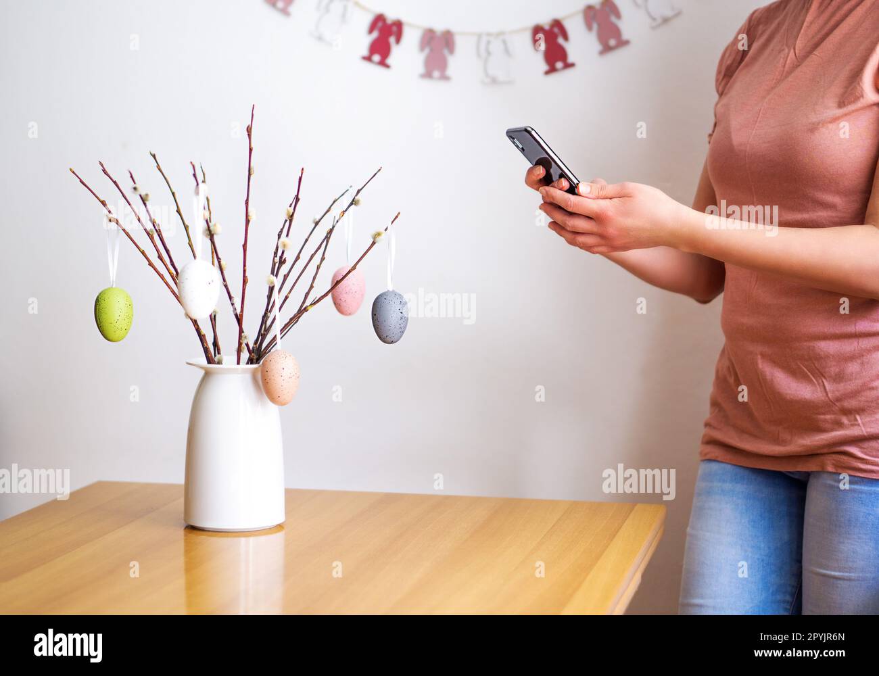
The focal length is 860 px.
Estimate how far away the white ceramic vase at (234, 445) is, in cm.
104.9
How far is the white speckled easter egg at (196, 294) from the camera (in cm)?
100.1
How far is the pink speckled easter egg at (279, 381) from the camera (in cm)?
102.9
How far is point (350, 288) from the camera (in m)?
1.129
